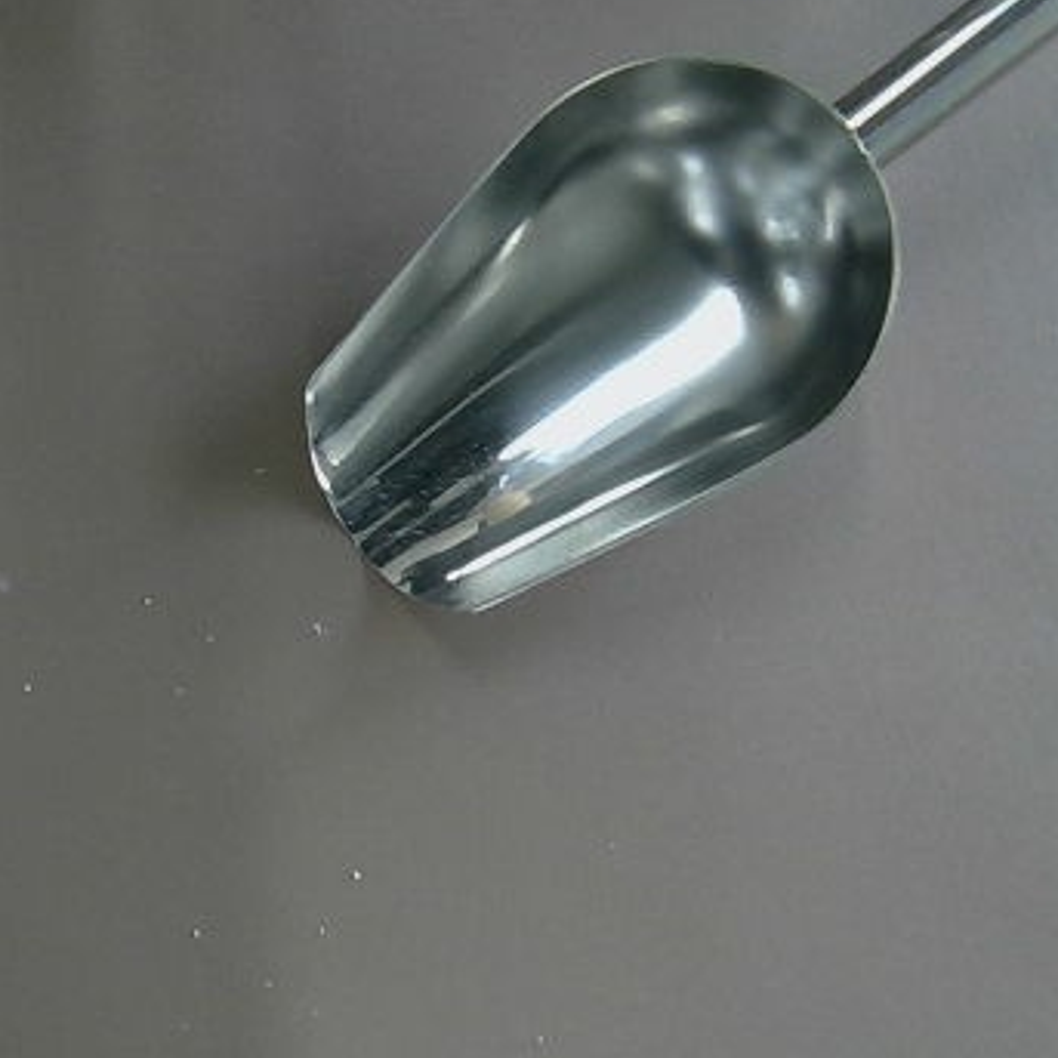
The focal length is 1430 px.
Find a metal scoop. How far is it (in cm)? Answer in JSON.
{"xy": [658, 294], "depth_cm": 33.5}
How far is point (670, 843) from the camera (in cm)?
35.6
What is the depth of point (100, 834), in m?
0.359
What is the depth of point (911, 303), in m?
0.361
